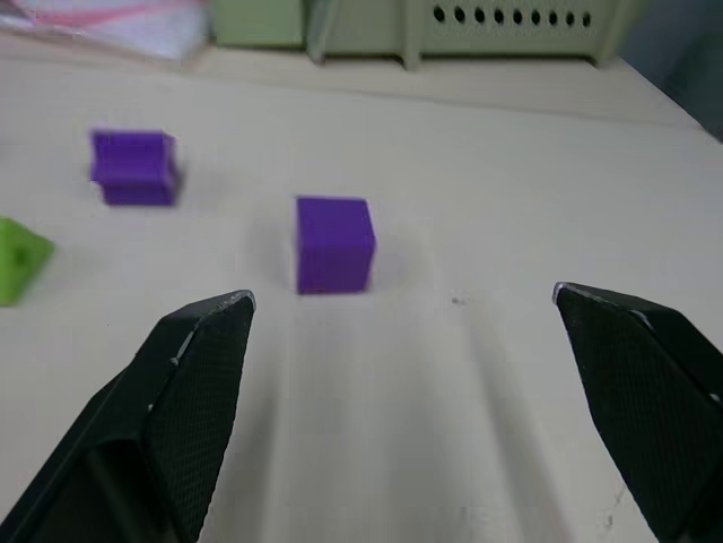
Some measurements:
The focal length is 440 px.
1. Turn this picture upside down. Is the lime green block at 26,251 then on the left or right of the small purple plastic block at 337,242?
right
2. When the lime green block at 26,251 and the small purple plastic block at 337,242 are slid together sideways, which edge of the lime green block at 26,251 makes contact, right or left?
right
